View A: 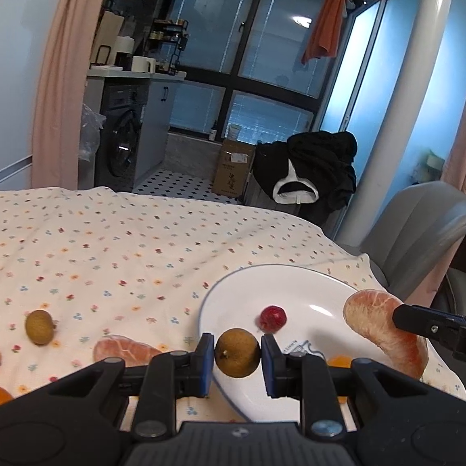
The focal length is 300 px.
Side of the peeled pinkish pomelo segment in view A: left.
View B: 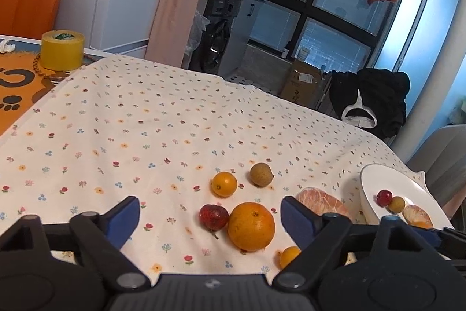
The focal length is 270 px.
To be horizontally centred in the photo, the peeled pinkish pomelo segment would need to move left.
